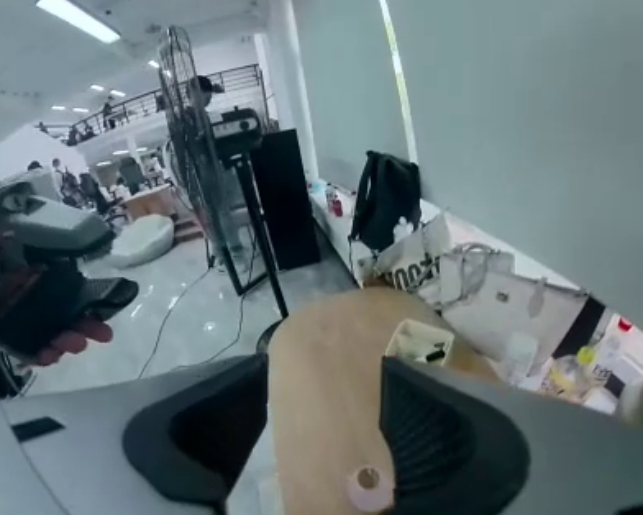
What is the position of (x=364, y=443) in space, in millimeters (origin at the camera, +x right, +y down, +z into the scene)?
(84, 376, 437)

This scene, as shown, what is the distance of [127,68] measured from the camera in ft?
8.476

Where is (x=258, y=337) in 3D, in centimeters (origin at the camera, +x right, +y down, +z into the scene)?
(-40.7, 51.6, 155.9)

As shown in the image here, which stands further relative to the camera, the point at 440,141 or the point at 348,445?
the point at 440,141

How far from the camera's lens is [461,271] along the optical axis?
60.8 centimetres

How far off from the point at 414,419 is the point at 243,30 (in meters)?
4.477

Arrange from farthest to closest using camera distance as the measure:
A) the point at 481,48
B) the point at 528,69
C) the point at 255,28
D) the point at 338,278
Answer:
1. the point at 255,28
2. the point at 338,278
3. the point at 481,48
4. the point at 528,69

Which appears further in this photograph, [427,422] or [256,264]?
[256,264]

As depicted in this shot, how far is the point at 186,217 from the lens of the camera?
3.724m

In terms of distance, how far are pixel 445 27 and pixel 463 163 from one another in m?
0.452

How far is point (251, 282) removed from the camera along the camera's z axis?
193.2 centimetres

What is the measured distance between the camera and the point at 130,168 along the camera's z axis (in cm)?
390.1

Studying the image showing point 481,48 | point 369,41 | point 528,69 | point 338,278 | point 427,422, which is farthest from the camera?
point 338,278

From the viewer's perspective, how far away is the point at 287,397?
566 millimetres

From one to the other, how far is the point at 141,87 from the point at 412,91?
4.795 meters

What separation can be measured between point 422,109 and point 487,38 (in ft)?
1.336

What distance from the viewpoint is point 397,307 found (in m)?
0.778

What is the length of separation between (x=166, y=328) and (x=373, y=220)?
1765mm

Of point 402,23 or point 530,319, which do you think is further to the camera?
point 402,23

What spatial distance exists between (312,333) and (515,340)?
1.805ft

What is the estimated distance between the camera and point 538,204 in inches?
19.24

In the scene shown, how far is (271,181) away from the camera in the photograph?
5.773 ft

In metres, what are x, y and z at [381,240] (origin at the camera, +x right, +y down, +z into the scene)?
(0.283, -0.080, 1.152)
